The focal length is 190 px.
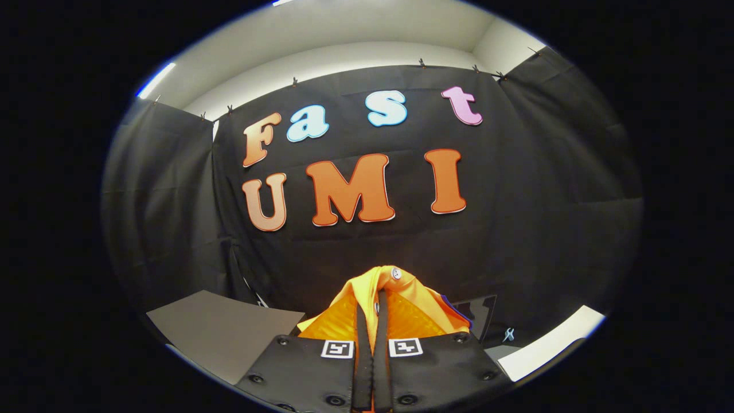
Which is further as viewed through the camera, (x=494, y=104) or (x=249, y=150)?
(x=249, y=150)

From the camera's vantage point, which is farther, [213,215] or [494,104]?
[213,215]

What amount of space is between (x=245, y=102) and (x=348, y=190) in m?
1.262

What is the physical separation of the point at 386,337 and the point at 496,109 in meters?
1.248

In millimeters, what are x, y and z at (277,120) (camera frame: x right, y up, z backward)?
(-576, 655, -906)

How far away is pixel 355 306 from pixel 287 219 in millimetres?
910

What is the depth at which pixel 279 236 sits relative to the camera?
93.3 centimetres

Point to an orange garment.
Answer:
[401, 287]

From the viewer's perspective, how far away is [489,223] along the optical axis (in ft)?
2.537

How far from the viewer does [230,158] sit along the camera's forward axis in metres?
0.952

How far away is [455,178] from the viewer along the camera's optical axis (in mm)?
782

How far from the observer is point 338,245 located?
2.874 feet

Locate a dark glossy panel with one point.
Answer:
(479, 316)

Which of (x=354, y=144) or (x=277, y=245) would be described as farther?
(x=277, y=245)

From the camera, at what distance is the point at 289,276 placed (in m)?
0.957

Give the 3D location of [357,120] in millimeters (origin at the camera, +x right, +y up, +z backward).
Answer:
(-71, 544, -836)

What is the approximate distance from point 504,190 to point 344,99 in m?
1.005

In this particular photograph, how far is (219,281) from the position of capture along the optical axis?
80.4 centimetres

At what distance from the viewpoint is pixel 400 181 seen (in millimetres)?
818
